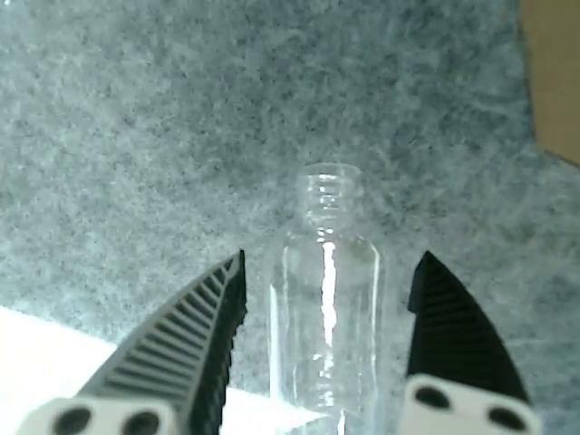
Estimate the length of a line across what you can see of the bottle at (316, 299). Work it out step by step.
True span ≈ 4.1 cm
Edge pixels: (269, 299), (382, 299)
Apparent span = 382 - 269 = 113 px
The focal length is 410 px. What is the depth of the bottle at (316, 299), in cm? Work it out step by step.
Depth = focal length × true span / apparent span = 410 × 4.1 / 113 = 14.9 cm
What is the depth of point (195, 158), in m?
0.14
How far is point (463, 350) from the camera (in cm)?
8.7
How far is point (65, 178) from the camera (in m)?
0.15
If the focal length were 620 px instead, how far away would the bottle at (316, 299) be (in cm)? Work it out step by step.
Depth = focal length × true span / apparent span = 620 × 4.1 / 113 = 22.5 cm
